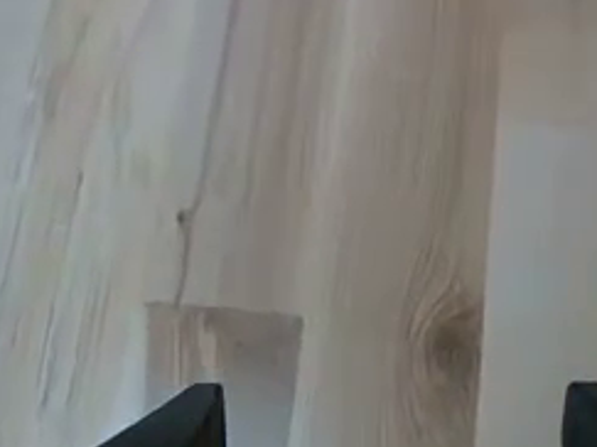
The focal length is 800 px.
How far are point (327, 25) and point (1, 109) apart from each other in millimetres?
95

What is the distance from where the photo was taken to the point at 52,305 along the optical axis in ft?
0.668

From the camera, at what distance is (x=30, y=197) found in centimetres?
21.7

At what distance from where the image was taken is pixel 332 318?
0.642ft

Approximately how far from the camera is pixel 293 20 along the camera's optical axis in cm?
23.1

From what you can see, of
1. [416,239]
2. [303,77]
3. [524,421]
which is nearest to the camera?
[524,421]

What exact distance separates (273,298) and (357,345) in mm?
24

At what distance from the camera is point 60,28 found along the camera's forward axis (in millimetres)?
238

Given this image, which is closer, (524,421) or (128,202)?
(524,421)

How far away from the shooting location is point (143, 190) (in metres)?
0.214

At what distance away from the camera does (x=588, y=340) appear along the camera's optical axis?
0.615ft

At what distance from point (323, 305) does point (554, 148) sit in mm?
74

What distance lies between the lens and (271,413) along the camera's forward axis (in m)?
0.188

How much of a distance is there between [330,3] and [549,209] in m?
0.086

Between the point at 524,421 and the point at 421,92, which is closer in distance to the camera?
the point at 524,421

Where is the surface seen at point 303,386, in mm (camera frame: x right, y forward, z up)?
(1, 190, -40)

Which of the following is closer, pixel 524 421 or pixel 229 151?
pixel 524 421

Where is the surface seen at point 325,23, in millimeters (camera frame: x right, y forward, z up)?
(8, 230, 56)

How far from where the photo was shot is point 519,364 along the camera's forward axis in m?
0.187

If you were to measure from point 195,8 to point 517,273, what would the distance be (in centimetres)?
11.9

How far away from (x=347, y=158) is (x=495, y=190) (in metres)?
0.039

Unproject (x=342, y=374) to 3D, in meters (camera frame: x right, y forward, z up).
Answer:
(0.011, 0.190, -0.037)

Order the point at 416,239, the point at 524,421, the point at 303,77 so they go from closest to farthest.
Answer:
the point at 524,421 → the point at 416,239 → the point at 303,77
